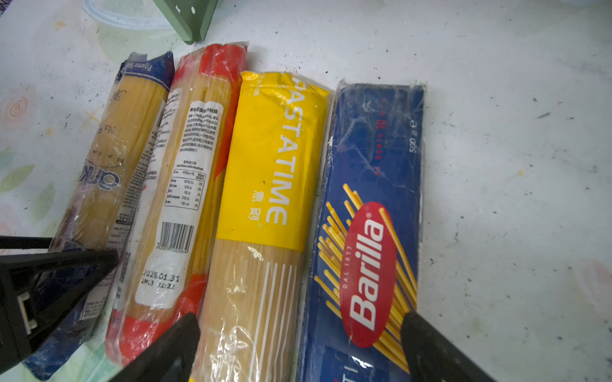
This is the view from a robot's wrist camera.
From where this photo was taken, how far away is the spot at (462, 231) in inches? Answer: It's 6.5 inches away.
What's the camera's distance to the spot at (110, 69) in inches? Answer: Close to 11.0 inches.
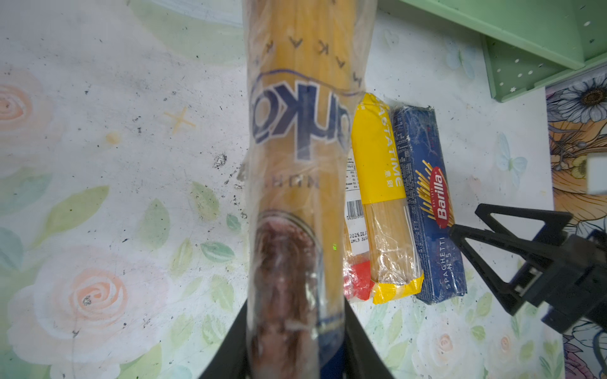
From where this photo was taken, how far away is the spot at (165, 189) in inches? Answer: It's 8.8 inches away.
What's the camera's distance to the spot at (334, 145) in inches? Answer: Close to 2.6 inches.
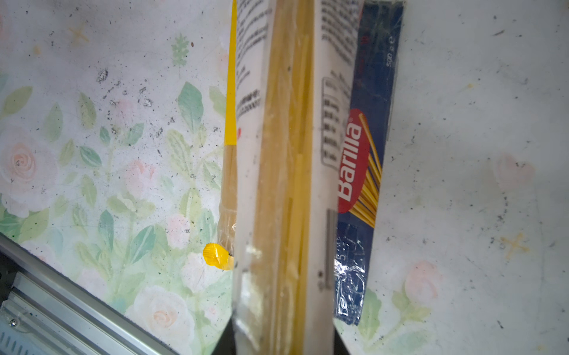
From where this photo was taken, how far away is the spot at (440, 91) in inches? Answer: It's 7.8 inches away.
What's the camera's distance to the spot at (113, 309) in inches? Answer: Close to 10.1 inches.
